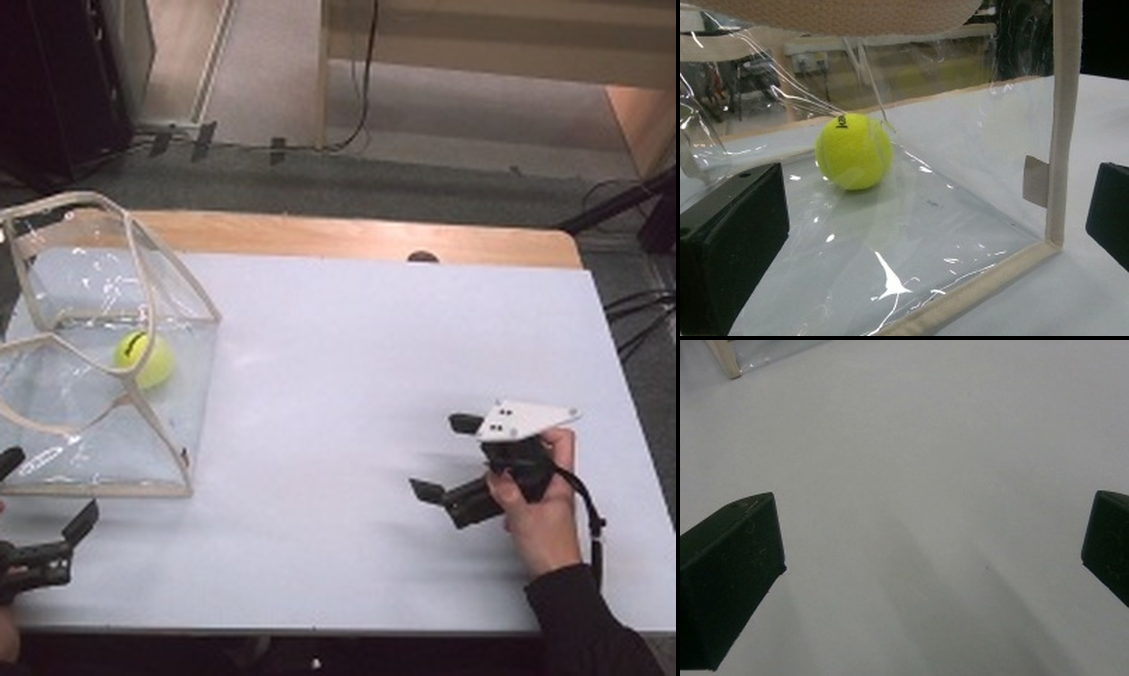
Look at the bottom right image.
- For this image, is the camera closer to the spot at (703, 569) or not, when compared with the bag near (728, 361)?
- Yes.
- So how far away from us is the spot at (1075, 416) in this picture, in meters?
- 0.197 m.
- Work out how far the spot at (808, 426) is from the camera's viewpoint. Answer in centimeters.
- 21.9 cm.
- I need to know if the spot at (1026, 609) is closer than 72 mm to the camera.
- No.
